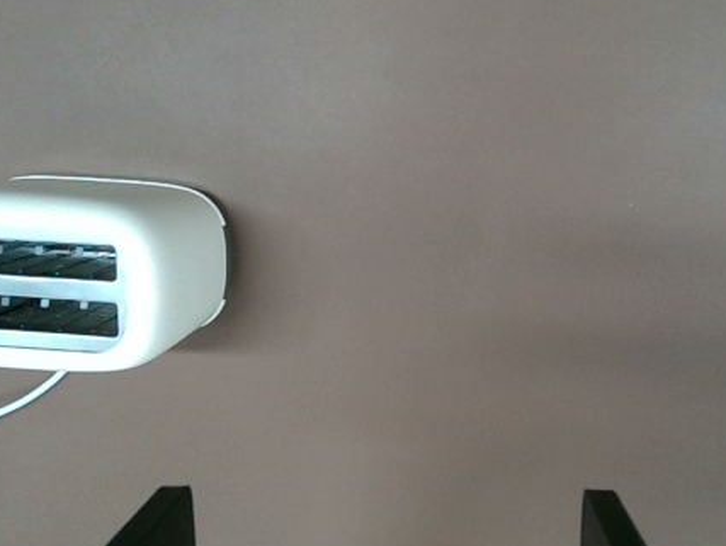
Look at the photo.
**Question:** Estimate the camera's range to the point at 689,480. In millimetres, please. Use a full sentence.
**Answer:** The point at 689,480 sits 630 millimetres from the camera.

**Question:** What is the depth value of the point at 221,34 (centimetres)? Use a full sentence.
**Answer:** From the lens, the point at 221,34 is about 60.3 centimetres away.

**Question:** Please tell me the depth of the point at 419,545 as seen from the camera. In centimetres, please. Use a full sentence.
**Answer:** From where the picture was taken, the point at 419,545 is about 67.6 centimetres away.

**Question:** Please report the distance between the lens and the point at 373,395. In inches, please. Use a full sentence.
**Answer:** The estimated depth of the point at 373,395 from the camera is 25.6 inches.

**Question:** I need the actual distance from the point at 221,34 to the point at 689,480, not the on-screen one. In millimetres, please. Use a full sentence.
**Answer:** The estimated distance from the point at 689,480 to the point at 221,34 is 620 millimetres.

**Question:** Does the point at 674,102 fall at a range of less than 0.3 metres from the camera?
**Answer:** no

